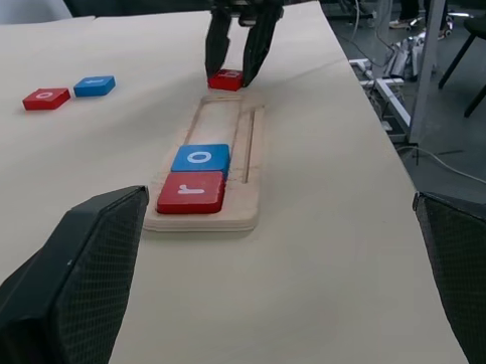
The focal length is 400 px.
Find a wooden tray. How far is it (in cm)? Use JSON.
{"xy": [237, 115], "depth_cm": 31.0}
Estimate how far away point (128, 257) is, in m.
0.087
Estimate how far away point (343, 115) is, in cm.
30.8
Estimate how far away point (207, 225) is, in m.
0.195
